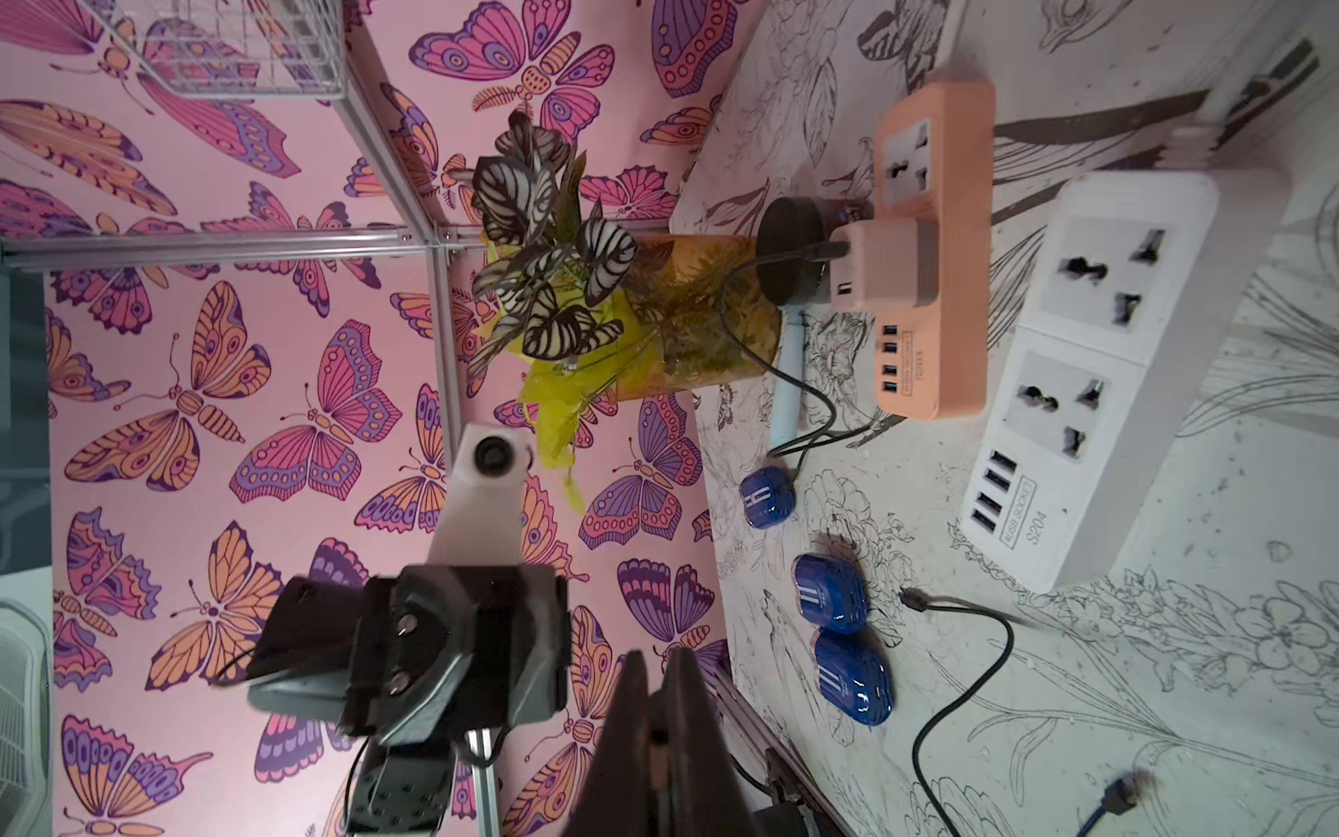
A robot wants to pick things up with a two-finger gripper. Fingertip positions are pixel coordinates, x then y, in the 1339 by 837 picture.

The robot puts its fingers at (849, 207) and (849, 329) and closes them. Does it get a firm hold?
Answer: Yes

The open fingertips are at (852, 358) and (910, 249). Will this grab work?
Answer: No

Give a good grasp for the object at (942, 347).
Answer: [[825, 215], [845, 342]]

